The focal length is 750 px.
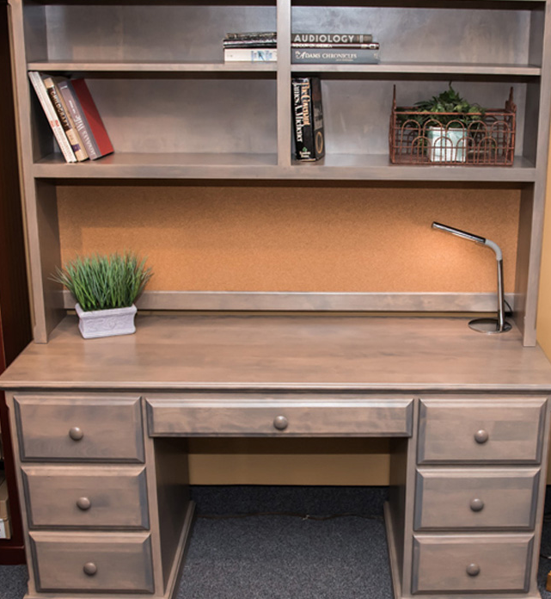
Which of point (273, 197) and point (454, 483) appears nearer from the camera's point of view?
point (454, 483)

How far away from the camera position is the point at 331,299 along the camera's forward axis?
2595 millimetres

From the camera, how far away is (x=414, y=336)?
95.7 inches

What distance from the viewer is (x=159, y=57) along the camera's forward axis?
2.40 m

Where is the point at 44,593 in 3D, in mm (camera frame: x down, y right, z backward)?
(891, -701, -2279)

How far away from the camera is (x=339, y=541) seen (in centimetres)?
265

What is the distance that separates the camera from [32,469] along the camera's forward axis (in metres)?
2.16

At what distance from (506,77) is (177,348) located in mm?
1331

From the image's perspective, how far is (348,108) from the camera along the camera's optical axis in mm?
2439

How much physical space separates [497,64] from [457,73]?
30cm

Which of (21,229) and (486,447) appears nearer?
(486,447)

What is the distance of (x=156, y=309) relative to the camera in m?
2.63

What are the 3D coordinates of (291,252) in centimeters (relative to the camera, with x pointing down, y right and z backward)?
(-16, 6, -259)

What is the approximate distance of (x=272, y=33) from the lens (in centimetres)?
218

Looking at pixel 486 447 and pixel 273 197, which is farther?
pixel 273 197

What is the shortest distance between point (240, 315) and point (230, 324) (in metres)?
0.10

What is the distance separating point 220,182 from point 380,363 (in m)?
0.83

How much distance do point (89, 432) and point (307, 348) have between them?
693 millimetres

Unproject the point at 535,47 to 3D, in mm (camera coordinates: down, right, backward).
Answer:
(-754, 781, -2248)

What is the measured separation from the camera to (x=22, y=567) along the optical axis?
8.31ft

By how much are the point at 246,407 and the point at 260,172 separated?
69 centimetres
